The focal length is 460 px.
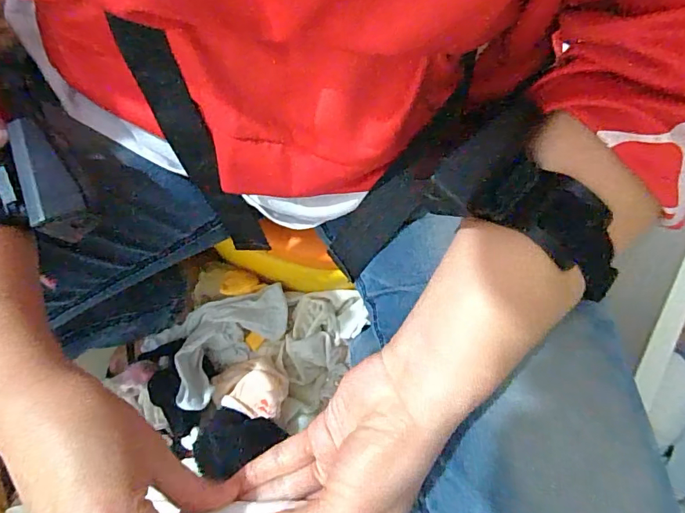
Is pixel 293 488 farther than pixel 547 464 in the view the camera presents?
Yes

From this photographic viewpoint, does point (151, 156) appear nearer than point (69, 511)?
No

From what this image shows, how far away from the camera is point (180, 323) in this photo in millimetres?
551

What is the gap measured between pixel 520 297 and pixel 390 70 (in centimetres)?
13.6

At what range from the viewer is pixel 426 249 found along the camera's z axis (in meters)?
0.296

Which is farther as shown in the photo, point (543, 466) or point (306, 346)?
point (306, 346)

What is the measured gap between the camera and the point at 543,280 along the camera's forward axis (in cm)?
22.2

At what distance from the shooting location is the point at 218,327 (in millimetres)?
494

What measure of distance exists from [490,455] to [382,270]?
0.438 feet

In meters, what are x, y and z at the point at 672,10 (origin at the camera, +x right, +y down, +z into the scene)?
(0.142, -0.106, 0.199)

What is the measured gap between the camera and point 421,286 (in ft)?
0.964

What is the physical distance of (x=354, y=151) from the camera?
0.894ft

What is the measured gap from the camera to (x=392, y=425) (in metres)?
0.220

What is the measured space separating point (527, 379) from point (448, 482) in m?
0.067

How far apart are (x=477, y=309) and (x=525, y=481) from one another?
0.083m

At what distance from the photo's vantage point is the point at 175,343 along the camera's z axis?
0.539 meters

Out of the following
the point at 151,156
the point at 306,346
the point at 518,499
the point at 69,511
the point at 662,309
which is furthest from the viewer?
the point at 306,346

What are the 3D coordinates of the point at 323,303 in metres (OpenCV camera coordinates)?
(-0.021, 0.052, 0.511)

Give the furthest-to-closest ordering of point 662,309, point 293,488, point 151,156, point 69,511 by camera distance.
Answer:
point 662,309, point 151,156, point 293,488, point 69,511

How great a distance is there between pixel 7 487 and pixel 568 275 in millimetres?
664

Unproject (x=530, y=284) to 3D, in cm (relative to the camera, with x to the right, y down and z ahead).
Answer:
(9.1, 1.4, 22.3)

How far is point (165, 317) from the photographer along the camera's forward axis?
527 millimetres

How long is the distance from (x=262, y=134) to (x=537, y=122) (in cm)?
15.1
